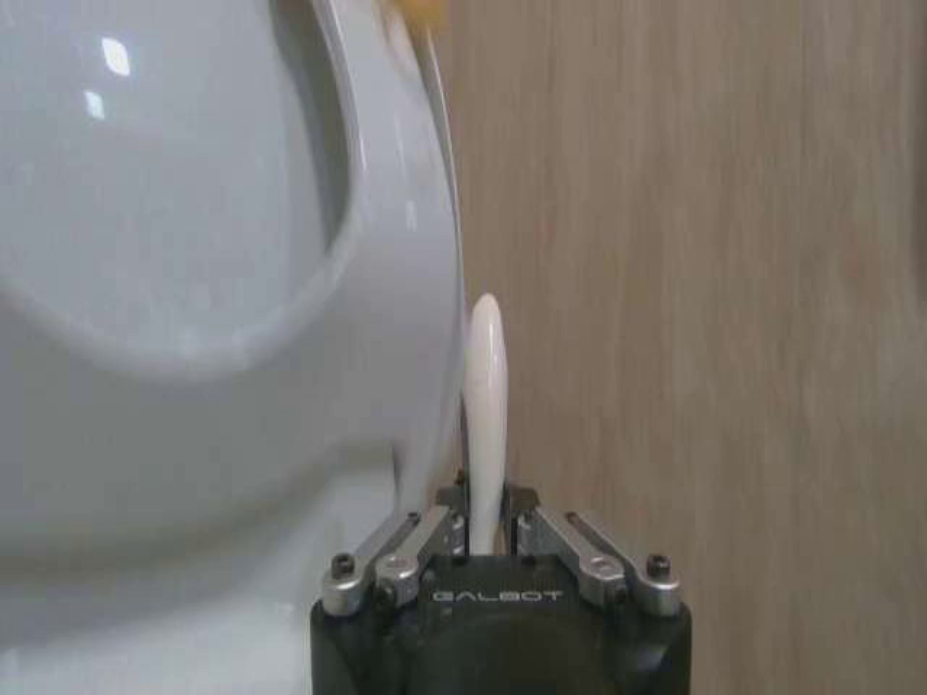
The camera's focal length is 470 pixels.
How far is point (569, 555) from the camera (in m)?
0.142
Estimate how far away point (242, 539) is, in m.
0.261
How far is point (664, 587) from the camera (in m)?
0.122
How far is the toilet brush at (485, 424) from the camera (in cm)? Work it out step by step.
True span ≈ 1.9 cm
Opposite edges: (465, 424), (507, 424)
Span in pixels = 507 − 465 = 42 px
Distance from the camera = focal length × true span / span in pixels = 470 × 1.9 / 42 = 21.3 cm
